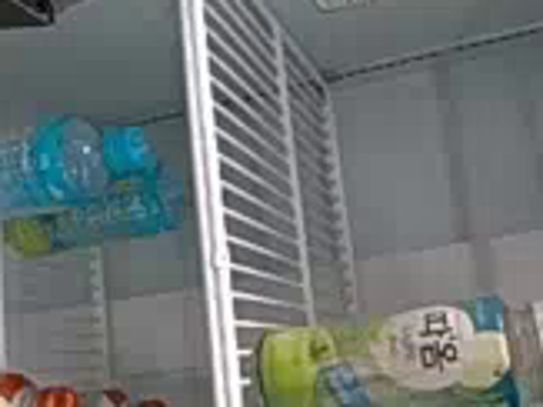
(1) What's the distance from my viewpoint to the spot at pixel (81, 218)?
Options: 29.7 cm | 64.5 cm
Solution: 64.5 cm
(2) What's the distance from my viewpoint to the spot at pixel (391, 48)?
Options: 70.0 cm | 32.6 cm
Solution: 70.0 cm
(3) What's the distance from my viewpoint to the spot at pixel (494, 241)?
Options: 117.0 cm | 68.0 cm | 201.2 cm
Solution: 68.0 cm
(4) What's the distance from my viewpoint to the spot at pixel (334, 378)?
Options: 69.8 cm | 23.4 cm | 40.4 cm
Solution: 40.4 cm
